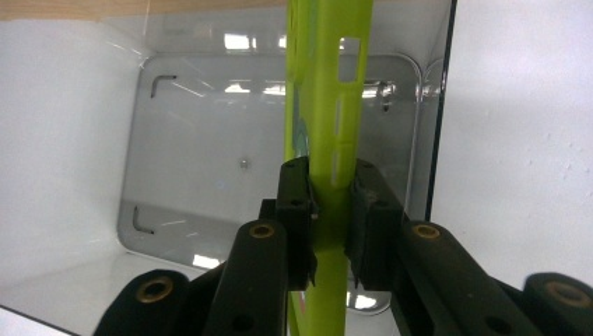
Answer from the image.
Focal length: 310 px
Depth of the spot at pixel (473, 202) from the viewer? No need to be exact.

About 17 centimetres.

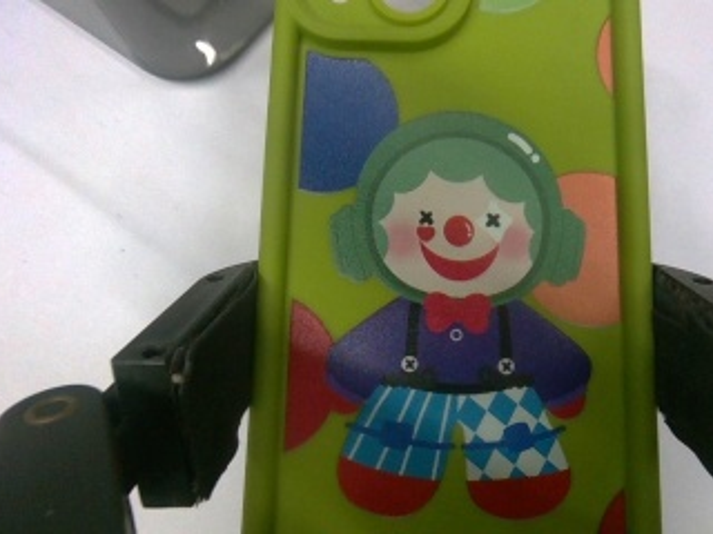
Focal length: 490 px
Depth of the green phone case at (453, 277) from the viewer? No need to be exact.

About 8 centimetres.

